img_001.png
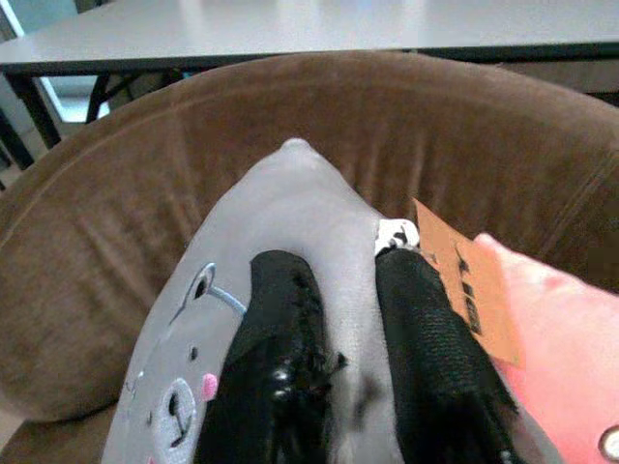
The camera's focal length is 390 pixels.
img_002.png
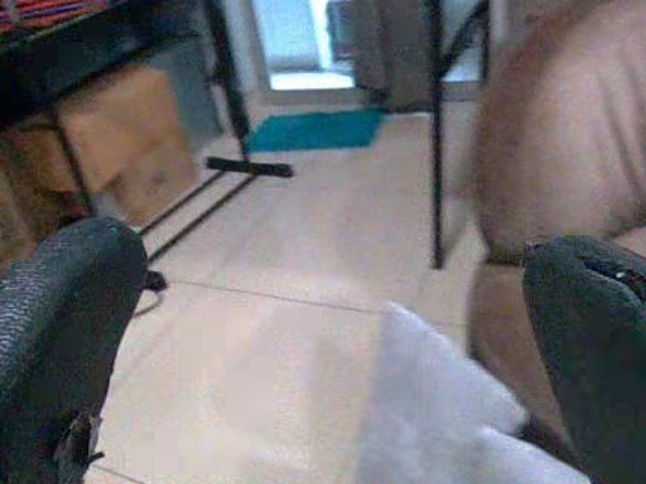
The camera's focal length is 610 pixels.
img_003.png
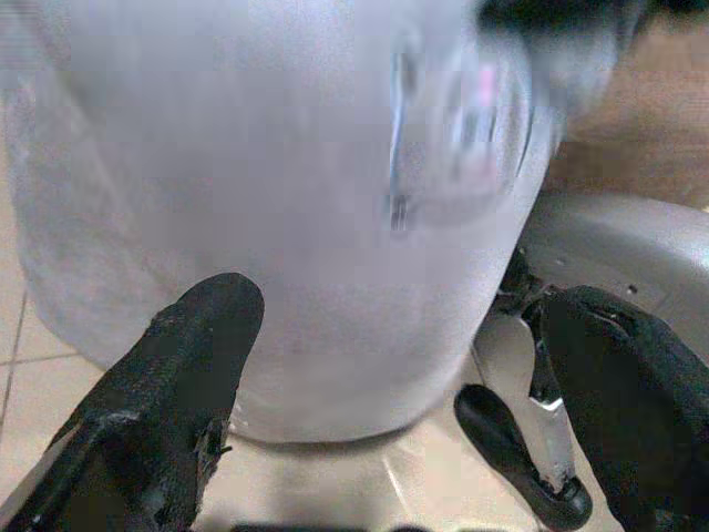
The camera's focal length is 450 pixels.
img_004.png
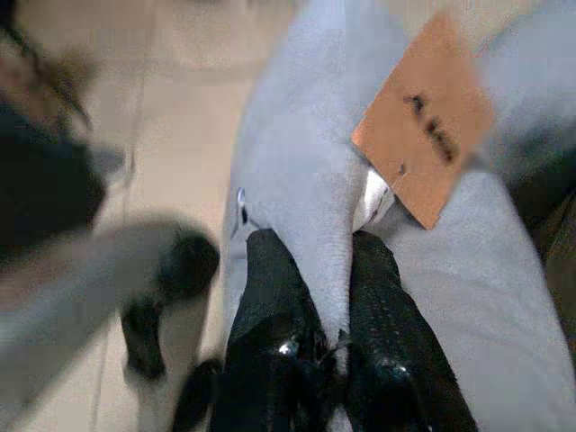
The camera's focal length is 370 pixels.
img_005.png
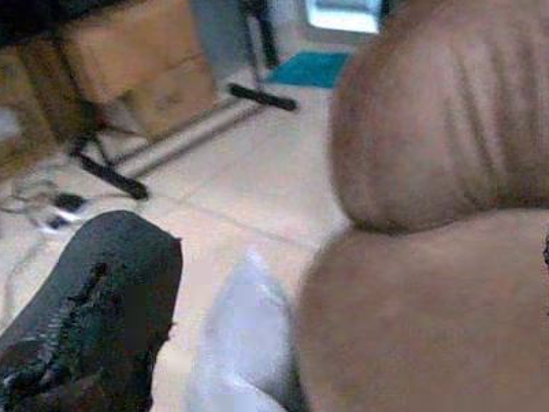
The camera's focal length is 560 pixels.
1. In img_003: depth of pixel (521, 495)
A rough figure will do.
about 21 inches
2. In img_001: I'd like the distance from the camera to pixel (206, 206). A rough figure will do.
about 20 inches
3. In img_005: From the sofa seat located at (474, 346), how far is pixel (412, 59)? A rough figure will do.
about 15 inches
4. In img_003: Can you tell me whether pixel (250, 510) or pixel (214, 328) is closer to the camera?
pixel (214, 328)
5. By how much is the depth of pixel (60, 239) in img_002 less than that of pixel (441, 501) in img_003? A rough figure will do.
18 inches
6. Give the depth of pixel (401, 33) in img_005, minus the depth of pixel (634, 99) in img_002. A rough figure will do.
-5 inches
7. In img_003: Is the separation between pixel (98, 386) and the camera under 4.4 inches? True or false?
true
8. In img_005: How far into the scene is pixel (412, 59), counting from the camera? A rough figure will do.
about 28 inches
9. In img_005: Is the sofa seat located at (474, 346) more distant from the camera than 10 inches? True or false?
true
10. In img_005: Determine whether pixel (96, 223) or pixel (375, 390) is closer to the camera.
pixel (96, 223)
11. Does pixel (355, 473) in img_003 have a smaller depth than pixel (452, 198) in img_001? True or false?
false
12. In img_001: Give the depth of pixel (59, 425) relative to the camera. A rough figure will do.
about 20 inches
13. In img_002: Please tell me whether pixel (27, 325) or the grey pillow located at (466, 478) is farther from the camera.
the grey pillow located at (466, 478)
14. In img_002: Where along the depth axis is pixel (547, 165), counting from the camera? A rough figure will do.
about 33 inches
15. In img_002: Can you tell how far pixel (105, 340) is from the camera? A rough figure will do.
about 3 inches
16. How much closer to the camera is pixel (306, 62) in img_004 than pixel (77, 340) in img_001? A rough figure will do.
12 inches
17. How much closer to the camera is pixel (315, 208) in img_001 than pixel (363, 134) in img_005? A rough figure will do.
25 inches
